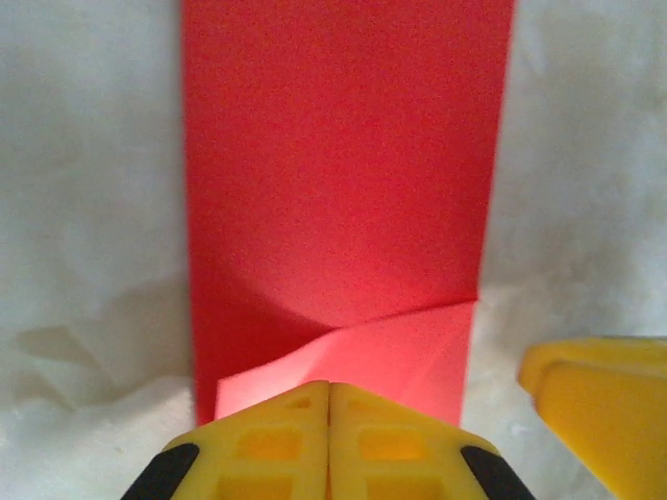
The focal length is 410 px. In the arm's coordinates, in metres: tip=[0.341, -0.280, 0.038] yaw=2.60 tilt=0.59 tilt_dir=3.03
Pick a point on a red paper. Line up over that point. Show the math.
Red paper: pixel (341, 119)
Spot straight below the gripper: (289, 364)
Gap right in the image ≈ 0.015 m
Gap up in the image ≈ 0.064 m
Image right, in the arm's axes = (cos(yaw), sin(yaw)) = (cos(2.60), sin(2.60)) = (-0.857, 0.516)
Image up, in the arm's axes = (-sin(yaw), cos(yaw)) = (-0.516, -0.857)
Move = gap right × image right + gap up × image up = 0.015 × (-0.857, 0.516) + 0.064 × (-0.516, -0.857) = (-0.046, -0.047) m
Target = tip + move = (0.341, -0.280) + (-0.046, -0.047) = (0.295, -0.327) m
Length of the move = √((-0.046)² + (-0.047)²) = 0.066 m
Lined up before the move (within 0.02 m)? 0.066 ≥ 0.02, so no
